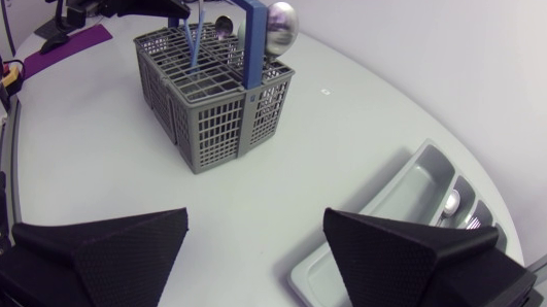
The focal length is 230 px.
distance camera to point column 164, row 189 = 273 mm
point column 212, row 48 vs point column 227, row 75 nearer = point column 227, row 75
true distance point column 227, row 75 to point column 250, row 213 = 164 mm
camera depth of point column 367, row 263 = 68 mm
